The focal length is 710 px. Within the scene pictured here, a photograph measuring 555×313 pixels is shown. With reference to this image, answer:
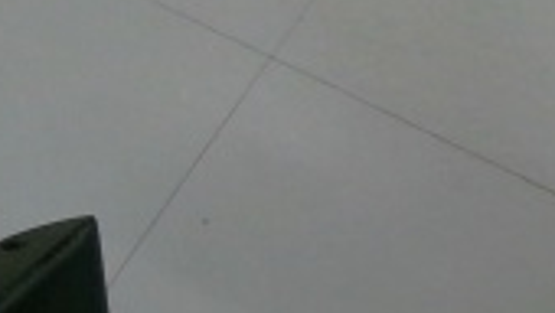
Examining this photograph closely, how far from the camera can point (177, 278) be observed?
17.8cm

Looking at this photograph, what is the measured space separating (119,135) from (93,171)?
12 mm

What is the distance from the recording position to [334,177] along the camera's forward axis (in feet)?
0.594

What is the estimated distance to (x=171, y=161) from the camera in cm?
19.3

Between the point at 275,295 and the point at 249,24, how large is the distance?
7.9 centimetres

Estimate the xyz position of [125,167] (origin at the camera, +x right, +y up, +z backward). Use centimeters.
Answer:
(-3.9, -0.3, -19.5)

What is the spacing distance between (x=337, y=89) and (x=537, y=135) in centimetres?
5.4

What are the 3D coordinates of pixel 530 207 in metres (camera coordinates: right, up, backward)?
(0.062, -0.012, -0.167)

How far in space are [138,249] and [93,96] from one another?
0.049 m

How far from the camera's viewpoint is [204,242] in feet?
0.593

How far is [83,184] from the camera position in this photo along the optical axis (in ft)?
0.641

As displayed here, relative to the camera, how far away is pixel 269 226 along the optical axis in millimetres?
179

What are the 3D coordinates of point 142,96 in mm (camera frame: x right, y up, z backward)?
(-36, 16, -203)

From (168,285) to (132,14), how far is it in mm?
83

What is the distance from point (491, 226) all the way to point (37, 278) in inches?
4.54

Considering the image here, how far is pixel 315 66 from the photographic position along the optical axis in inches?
7.72

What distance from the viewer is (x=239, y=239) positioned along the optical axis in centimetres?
17.9

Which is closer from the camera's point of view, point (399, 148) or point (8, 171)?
point (399, 148)

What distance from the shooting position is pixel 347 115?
188mm

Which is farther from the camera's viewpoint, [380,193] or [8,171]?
[8,171]
